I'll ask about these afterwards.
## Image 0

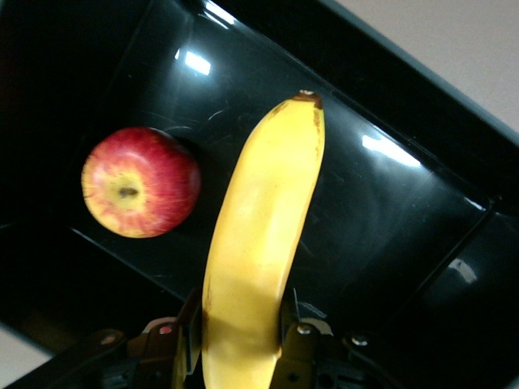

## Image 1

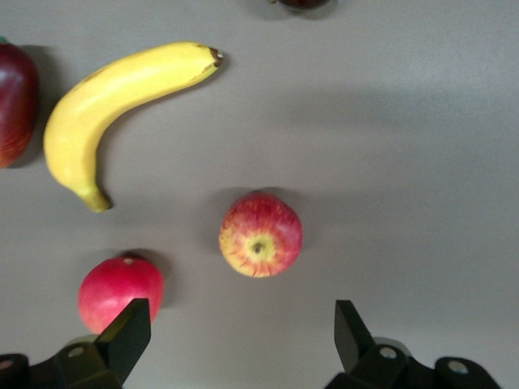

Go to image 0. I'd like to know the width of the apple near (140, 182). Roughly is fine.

around 7 cm

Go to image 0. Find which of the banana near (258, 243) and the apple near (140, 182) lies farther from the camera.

the apple

